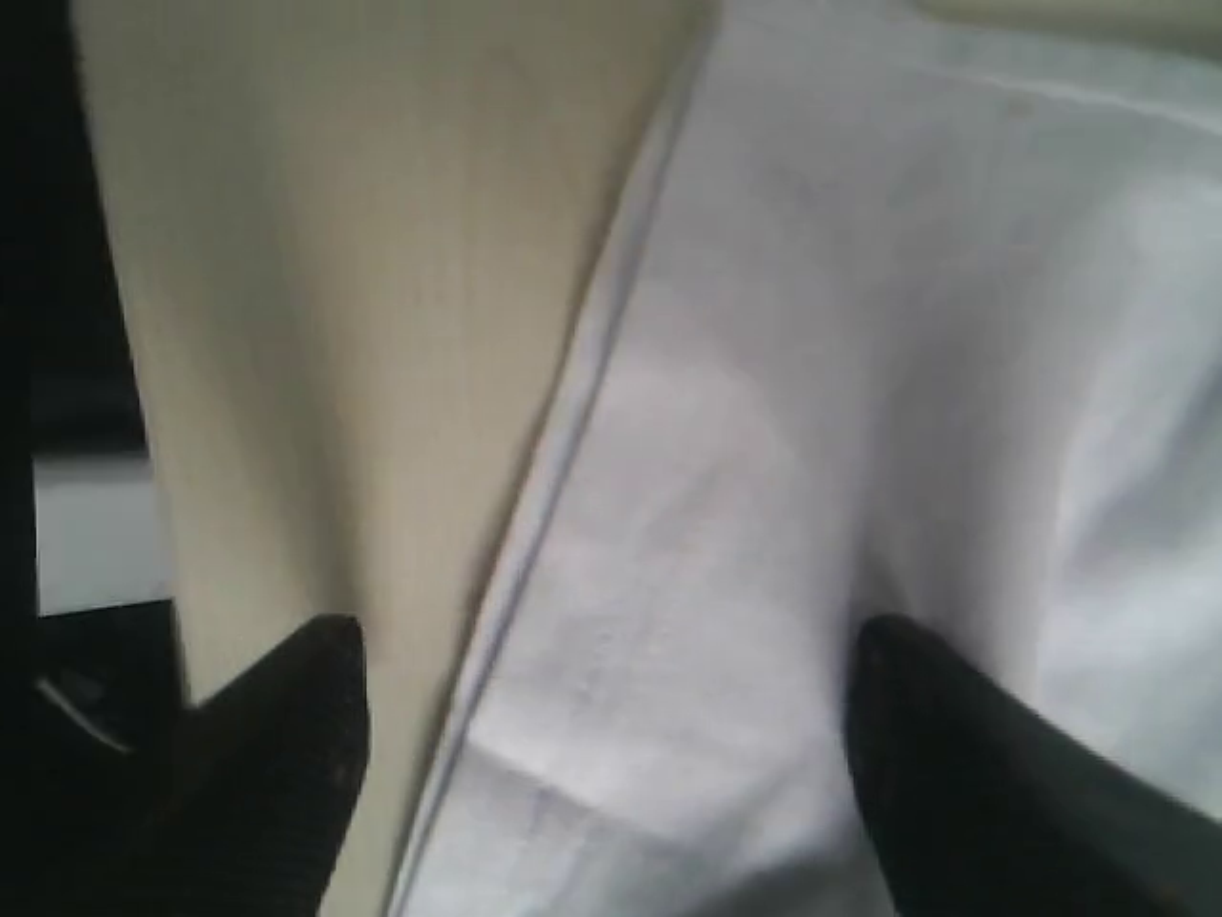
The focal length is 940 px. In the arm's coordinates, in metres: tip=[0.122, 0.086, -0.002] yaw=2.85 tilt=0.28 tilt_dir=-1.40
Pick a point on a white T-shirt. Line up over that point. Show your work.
White T-shirt: pixel (860, 383)
Spot straight below the gripper: (612, 647)
Error right in the image ≈ 0.033 m
Error up in the image ≈ 0.037 m
Image right, in the arm's axes = (cos(yaw), sin(yaw)) = (cos(2.85), sin(2.85)) = (-0.958, 0.287)
Image up, in the arm's axes = (-sin(yaw), cos(yaw)) = (-0.287, -0.958)
Move = error right × image right + error up × image up = 0.033 × (-0.958, 0.287) + 0.037 × (-0.287, -0.958) = (-0.042, -0.026) m
Target = tip + move = (0.122, 0.086) + (-0.042, -0.026) = (0.080, 0.060) m
Length of the move = √((-0.042)² + (-0.026)²) = 0.049 m
Lined up already (within 0.02 m)? 0.049 ≥ 0.02, so no
